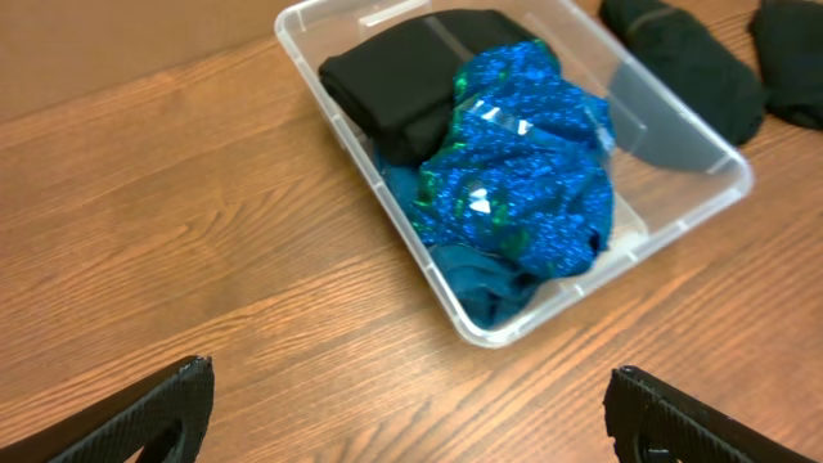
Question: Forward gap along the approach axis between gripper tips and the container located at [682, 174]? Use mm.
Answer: 298 mm

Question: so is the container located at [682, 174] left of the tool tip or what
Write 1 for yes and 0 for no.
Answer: 0

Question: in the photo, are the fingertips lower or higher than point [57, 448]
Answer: higher

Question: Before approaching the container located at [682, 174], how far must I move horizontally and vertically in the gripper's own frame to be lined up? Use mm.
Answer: right: 249 mm, down: 48 mm

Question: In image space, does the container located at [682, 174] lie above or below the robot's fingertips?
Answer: above

